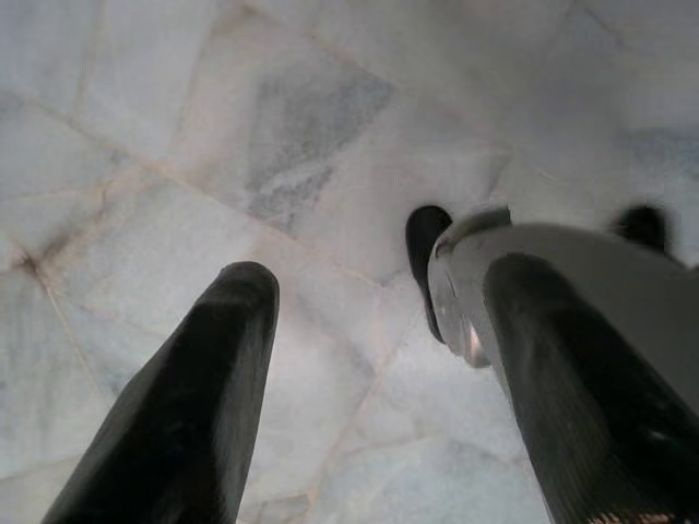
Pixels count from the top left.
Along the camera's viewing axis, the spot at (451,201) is 593 mm out.
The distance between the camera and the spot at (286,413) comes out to 656 mm.
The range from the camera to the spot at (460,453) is 649 mm.
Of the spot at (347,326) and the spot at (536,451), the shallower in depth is the spot at (536,451).
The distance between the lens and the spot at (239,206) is 613 mm.
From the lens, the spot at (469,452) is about 647 mm away.
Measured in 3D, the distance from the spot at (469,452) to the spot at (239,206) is 479 mm.
